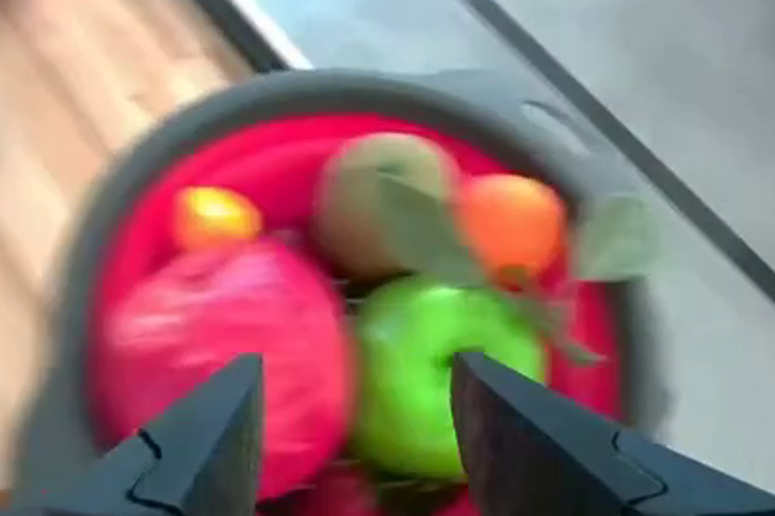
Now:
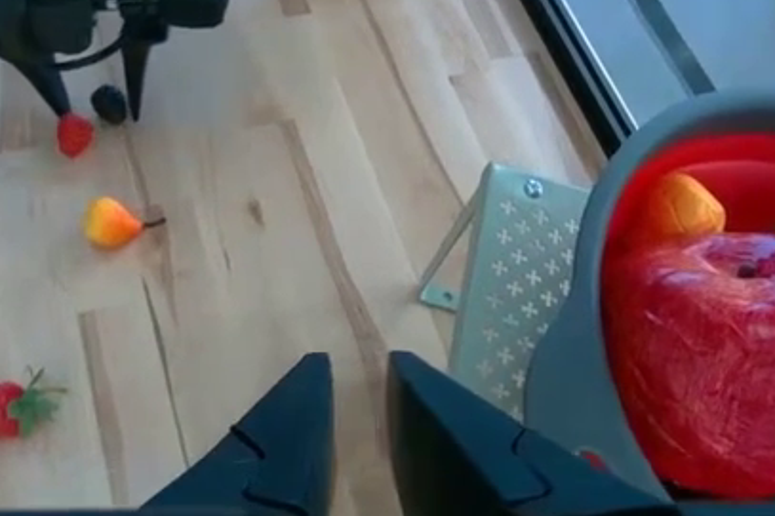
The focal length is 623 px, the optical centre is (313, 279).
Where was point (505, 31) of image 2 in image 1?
[181, 33]
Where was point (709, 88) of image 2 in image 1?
[490, 4]
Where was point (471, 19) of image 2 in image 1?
[144, 31]
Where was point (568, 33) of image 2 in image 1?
[240, 19]
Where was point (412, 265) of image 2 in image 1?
hidden
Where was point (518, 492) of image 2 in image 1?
on the gripper
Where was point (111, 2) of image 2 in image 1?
out of view
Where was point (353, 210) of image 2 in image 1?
[56, 263]
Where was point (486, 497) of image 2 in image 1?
on the gripper
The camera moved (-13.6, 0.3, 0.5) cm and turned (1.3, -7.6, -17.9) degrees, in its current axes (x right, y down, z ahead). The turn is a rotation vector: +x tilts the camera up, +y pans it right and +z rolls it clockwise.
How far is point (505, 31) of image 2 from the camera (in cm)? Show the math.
Same point in image 1: (181, 33)
Lens distortion: small
With the camera's turn undone = (181, 33) rotated by (-1.3, 7.6, 17.9) degrees = (343, 36)
Parallax in x = 343 - 505 = -162 px
Pixels from centre = 343 - 313 = 30 px
Depth = (focal length * move right - pixels from centre * move ahead) / parallax = (623 * (-13.6) - 30 * 0.5) / (-162) = (-8472.8 - 15) / (-162) = -8487.8 / (-162) = 52.4 cm
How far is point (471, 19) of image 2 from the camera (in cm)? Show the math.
Same point in image 1: (144, 31)
Lens distortion: small
With the camera's turn undone = (144, 31) rotated by (-1.3, 7.6, 17.9) degrees = (309, 25)
Parallax in x = 309 - 471 = -162 px
Pixels from centre = 309 - 313 = -4 px
Depth = (focal length * move right - pixels from centre * move ahead) / parallax = (623 * (-13.6) - (-4) * 0.5) / (-162) = (-8472.8 - (-2)) / (-162) = -8470.8 / (-162) = 52.3 cm
